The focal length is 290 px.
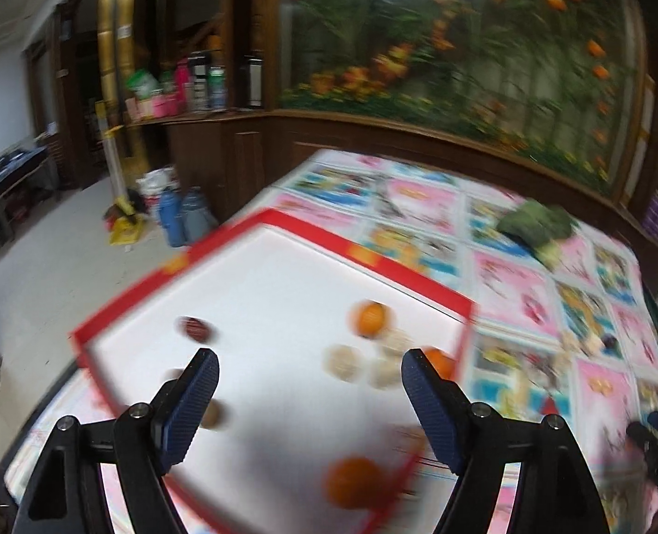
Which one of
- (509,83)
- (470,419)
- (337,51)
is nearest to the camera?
(470,419)

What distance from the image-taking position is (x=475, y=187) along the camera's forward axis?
1.528ft

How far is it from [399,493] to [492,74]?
1.353 m

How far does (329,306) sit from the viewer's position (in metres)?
0.251

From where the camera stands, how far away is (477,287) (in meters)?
0.295

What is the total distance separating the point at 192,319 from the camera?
0.202m

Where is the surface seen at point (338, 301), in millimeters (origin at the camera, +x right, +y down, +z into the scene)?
(8, 31, 257)

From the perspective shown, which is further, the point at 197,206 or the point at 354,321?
the point at 197,206

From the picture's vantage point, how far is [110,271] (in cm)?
132.9

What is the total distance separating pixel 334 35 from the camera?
0.960m

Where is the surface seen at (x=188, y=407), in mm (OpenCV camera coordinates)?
(-44, 44, 74)

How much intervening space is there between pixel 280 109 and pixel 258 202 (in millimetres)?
1059

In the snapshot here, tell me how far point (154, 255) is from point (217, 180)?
60.1cm

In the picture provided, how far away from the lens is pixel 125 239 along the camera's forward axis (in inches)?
60.40

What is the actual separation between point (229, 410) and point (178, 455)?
116 mm

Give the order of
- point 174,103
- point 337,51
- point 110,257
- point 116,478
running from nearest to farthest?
1. point 116,478
2. point 337,51
3. point 174,103
4. point 110,257

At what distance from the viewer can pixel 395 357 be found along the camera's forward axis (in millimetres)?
190

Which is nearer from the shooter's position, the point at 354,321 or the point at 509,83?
the point at 354,321

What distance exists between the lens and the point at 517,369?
21.1 cm

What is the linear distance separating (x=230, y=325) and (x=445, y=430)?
193mm

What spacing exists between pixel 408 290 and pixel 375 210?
174mm

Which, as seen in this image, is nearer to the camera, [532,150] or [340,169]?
[340,169]

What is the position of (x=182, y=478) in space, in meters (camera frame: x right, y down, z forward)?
(-0.089, 0.132, 0.124)
